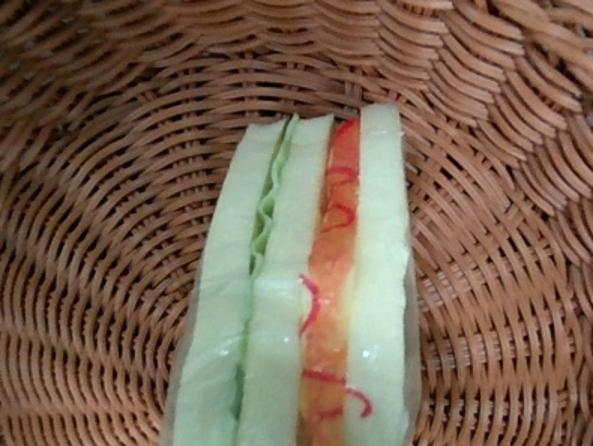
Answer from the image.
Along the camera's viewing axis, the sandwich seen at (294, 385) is 12.6 centimeters out.
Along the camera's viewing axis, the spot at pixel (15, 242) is 21.3 centimeters out.
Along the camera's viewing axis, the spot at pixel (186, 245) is 21.1 centimeters out.
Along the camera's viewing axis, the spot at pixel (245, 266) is 14.4 centimeters out.
